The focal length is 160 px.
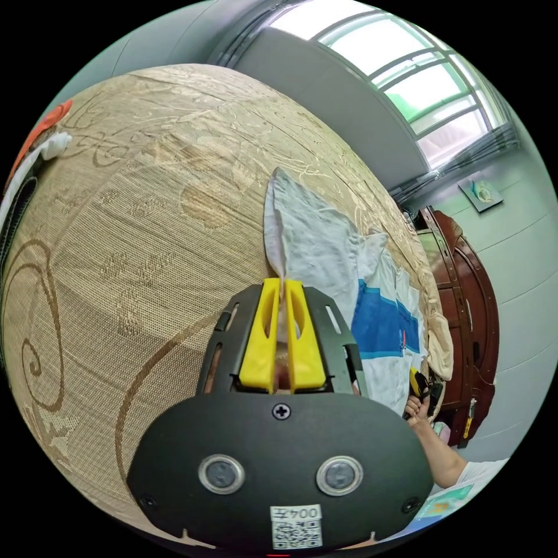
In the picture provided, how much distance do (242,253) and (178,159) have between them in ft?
0.667

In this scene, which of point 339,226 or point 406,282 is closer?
point 339,226

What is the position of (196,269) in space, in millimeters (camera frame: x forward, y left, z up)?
(181, 102, 18)

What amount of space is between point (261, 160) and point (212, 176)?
15.3 centimetres

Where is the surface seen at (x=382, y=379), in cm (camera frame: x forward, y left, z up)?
(33.3, -25.9, -24.3)

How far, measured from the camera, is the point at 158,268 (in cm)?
15.3

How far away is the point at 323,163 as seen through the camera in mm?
527

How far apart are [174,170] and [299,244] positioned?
246 mm

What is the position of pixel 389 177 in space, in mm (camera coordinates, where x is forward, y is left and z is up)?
(1984, -1754, 1738)

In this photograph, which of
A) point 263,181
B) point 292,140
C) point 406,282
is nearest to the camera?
point 263,181

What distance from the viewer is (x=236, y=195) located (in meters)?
0.245

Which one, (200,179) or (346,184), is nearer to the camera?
(200,179)

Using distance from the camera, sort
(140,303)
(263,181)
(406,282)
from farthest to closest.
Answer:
1. (406,282)
2. (263,181)
3. (140,303)

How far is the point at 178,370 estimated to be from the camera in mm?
138

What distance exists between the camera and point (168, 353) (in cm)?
13.8

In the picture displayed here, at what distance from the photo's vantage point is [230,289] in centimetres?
20.0

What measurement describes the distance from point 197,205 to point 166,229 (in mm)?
60

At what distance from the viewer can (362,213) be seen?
57.7 cm

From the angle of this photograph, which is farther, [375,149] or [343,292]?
[375,149]

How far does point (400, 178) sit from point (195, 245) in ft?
10.436

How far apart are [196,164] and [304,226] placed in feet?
0.754

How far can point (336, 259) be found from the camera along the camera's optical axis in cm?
32.0

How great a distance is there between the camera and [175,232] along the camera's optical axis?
173 millimetres
